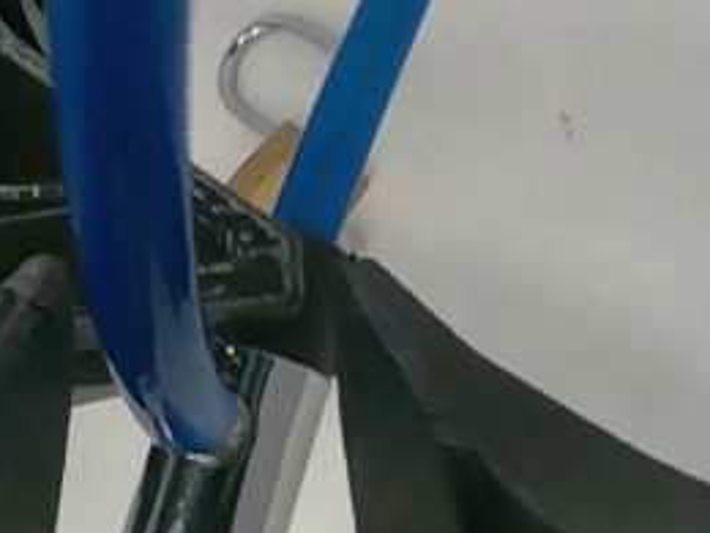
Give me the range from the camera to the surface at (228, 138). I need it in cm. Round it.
about 55 cm
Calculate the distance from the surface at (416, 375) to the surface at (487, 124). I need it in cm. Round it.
about 39 cm
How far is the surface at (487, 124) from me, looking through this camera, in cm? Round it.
about 49 cm
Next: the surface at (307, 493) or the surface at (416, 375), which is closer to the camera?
the surface at (416, 375)
